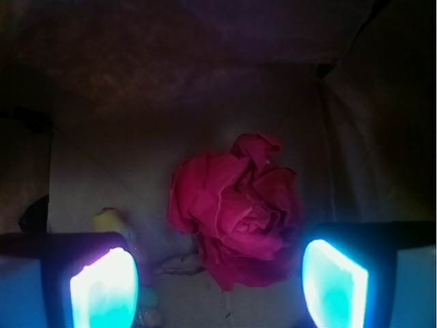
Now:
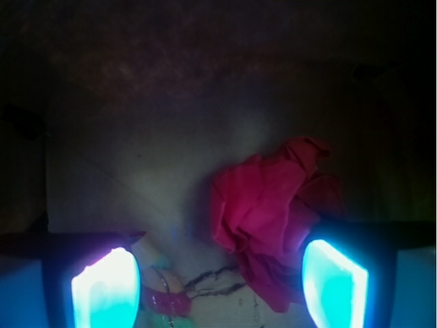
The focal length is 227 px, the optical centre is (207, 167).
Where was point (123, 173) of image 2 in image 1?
[110, 164]
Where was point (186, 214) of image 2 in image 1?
[161, 201]
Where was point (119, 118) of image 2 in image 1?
[109, 118]
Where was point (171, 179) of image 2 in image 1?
[148, 170]
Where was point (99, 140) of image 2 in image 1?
[92, 136]
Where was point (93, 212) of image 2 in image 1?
[85, 195]
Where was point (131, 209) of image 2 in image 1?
[115, 194]
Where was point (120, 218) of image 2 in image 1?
[106, 201]
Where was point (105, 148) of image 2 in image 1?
[97, 143]
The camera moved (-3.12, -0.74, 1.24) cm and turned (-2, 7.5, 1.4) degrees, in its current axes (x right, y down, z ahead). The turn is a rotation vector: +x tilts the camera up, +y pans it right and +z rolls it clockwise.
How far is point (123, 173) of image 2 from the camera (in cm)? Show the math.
In image 1: (110, 164)
Lens distortion: small
Without the rotation = (110, 164) rotated by (2, -7.5, -1.4) degrees = (72, 158)
Shift in x = 72 - 123 = -51 px
Pixels from centre = 72 - 207 = -135 px
Depth = (focal length * move right - pixels from centre * move ahead) / shift = (227 * (-3.12) - (-135) * 1.24) / (-51) = (-708.24 - (-167.4)) / (-51) = -540.84 / (-51) = 10.6 cm
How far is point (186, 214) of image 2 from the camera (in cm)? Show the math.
In image 1: (161, 201)
Lens distortion: small
Without the rotation = (161, 201) rotated by (2, -7.5, -1.4) degrees = (130, 196)
Shift in x = 130 - 186 = -56 px
Pixels from centre = 130 - 207 = -77 px
Depth = (focal length * move right - pixels from centre * move ahead) / shift = (227 * (-3.12) - (-77) * 1.24) / (-56) = (-708.24 - (-95.48)) / (-56) = -612.76 / (-56) = 10.9 cm
